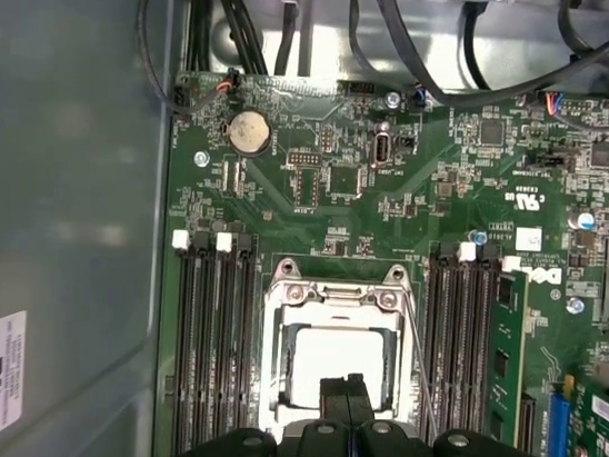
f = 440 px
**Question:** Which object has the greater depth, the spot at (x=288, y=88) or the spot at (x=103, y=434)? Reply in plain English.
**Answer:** That would be the spot at (x=288, y=88).

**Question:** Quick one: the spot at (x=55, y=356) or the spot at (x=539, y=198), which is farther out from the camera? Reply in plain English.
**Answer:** The spot at (x=539, y=198) is further away.

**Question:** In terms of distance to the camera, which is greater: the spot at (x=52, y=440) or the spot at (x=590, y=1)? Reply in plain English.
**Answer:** That would be the spot at (x=590, y=1).

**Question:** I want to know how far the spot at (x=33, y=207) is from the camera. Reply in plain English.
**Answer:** It's 123mm away.

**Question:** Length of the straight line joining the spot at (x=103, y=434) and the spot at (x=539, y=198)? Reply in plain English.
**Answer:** It comes to 226mm.

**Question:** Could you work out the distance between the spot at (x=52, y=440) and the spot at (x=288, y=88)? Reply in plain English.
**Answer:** Around 175mm, point to point.

